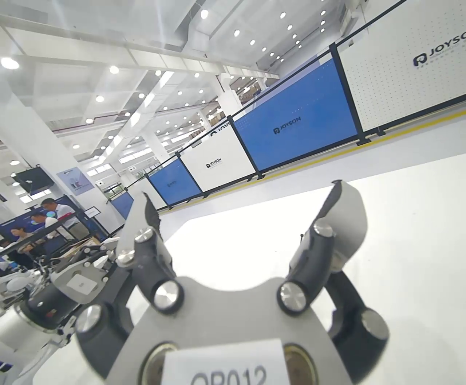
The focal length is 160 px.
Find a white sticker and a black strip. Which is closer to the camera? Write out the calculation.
White sticker: at (83, 285), depth: about 27.4 cm
Black strip: at (230, 119), depth: about 251.9 cm
Comparison: 27.4 < 251.9
Answer: white sticker
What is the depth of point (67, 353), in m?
0.39
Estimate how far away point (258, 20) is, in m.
5.45
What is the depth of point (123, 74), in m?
5.62
